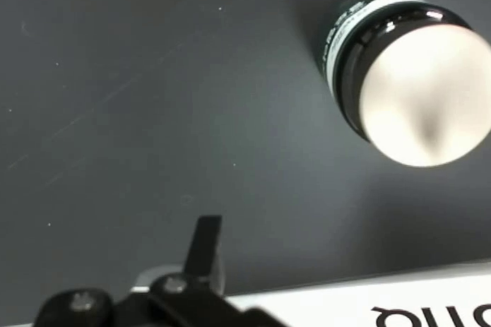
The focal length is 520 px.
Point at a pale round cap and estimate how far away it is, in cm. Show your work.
Pixel: (434, 81)
Endpoints: (378, 149), (486, 41)
Apparent size = √((486 - 378)² + (149 - 41)²) = 153 px
Real size ≈ 5.3 cm
Distance = focal length × real size / apparent size = 520 × 5.3 / 153 = 18.0 cm
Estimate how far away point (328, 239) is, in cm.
35.2
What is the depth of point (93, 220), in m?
0.343
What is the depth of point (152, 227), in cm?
34.7
